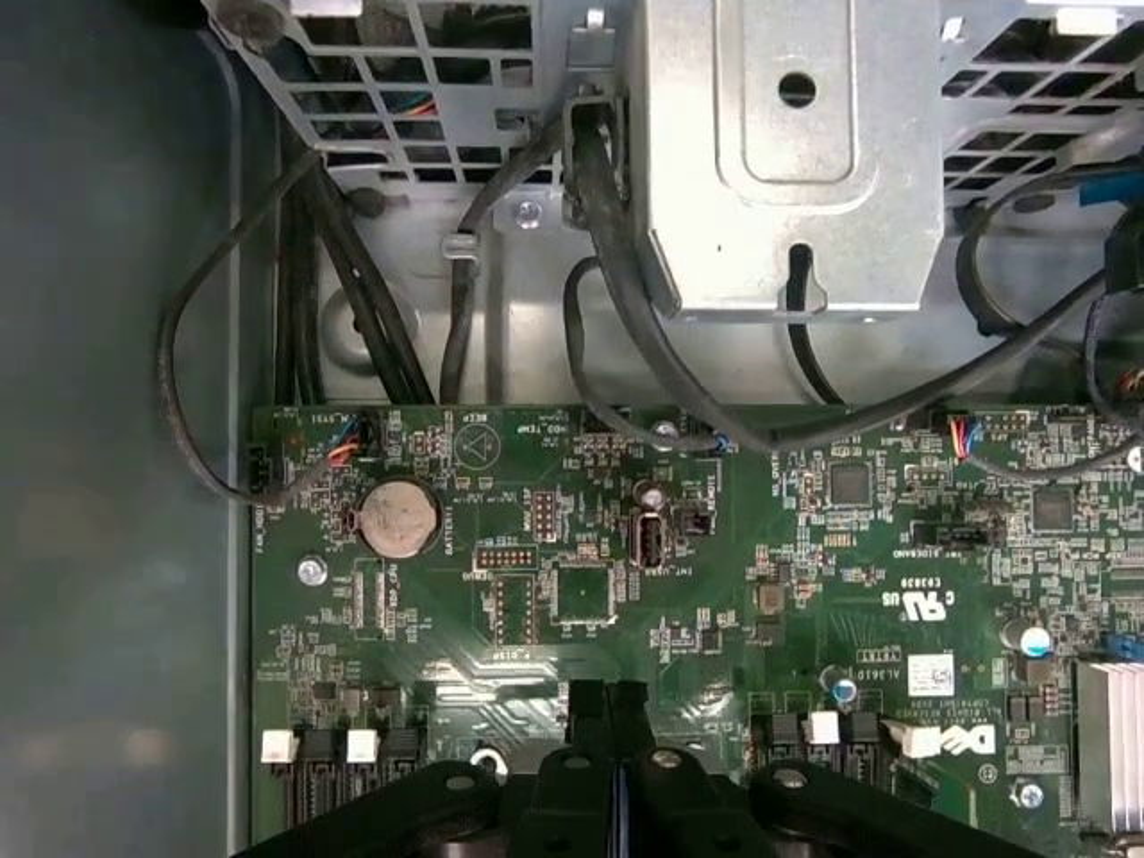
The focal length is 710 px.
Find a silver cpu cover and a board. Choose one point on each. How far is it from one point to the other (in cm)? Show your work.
Silver cpu cover: at (789, 115), depth ≈ 11.3 cm
Board: at (769, 581), depth ≈ 19.4 cm
Gap across the image ≈ 9.3 cm
Depth gap = 19.4 - 11.3 = 8.1 cm
Distance = √(gap across the image² + depth gap²) = √(9.3² + 8.1²) = 12.3 cm
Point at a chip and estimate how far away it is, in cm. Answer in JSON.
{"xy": [848, 474], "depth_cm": 19.5}
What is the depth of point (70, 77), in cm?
11.8
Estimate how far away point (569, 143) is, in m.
0.134
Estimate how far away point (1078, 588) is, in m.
0.197
